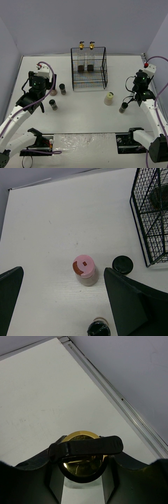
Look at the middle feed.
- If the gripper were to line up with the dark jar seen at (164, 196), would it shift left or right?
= right
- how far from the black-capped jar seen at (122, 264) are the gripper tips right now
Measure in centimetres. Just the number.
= 17.1
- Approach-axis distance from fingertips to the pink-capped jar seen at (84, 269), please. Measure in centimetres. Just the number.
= 7.6
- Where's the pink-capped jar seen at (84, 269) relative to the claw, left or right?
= right
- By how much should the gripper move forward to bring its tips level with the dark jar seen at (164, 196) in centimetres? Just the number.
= 25.2
